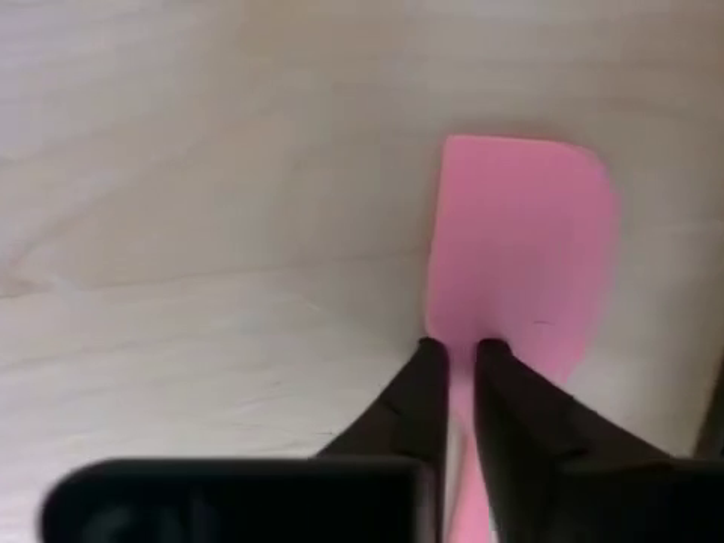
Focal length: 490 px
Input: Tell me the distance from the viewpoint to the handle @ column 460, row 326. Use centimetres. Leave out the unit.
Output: 9.6
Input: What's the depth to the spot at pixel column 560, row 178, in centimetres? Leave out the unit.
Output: 8.5
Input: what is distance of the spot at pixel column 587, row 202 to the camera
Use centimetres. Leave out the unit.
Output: 8.8
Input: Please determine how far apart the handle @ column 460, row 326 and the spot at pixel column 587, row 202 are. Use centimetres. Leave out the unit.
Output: 3.4
